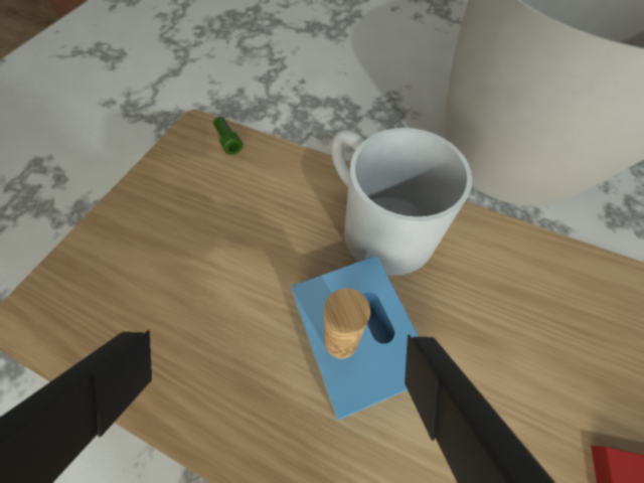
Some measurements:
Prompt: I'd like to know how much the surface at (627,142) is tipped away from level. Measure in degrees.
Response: ~85 degrees

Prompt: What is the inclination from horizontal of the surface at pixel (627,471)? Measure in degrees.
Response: ~0 degrees

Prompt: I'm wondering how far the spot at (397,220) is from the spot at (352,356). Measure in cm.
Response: ~8cm

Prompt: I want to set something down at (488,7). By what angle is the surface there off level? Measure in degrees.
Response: ~89 degrees

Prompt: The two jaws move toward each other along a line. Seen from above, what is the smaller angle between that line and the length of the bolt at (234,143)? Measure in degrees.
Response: ~61 degrees

